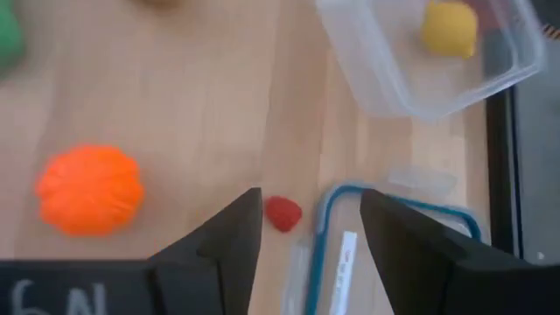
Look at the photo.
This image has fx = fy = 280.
Euclidean distance, fingertips → the red toy raspberry, in meters?
Right now, the red toy raspberry is 0.098 meters from the gripper tips.

